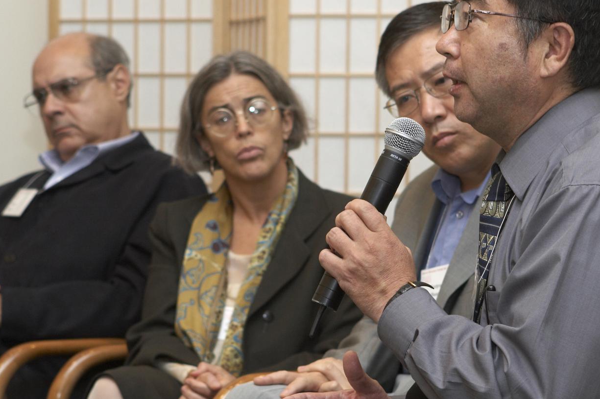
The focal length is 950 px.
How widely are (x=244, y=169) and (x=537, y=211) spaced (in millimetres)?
1477

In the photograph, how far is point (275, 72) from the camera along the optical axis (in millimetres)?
2981

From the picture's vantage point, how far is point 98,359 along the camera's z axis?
2780mm

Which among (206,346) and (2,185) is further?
(2,185)

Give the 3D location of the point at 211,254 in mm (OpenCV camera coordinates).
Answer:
(-263, 163, 2843)

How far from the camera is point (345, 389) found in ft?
6.20

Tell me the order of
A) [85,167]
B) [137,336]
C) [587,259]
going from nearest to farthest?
[587,259]
[137,336]
[85,167]

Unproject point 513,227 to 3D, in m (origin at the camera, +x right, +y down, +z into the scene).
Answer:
(0.35, 0.05, 1.57)

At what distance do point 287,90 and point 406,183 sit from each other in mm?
837

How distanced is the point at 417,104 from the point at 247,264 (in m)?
0.78

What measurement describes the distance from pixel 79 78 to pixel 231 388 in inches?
68.6

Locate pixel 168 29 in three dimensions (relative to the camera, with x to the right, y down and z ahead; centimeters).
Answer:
(-56, -72, 403)

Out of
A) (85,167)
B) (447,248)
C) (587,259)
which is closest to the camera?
(587,259)

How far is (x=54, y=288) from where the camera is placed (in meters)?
3.00

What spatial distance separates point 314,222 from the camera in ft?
9.18

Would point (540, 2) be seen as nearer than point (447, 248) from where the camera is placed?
Yes

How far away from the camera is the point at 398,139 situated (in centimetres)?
177

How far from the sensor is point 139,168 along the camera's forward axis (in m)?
3.33

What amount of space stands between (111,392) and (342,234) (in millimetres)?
1074

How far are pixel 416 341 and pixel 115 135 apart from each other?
2345mm

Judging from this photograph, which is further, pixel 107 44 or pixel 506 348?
pixel 107 44

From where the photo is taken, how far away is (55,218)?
3.23 m

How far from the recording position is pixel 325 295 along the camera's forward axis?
168 centimetres
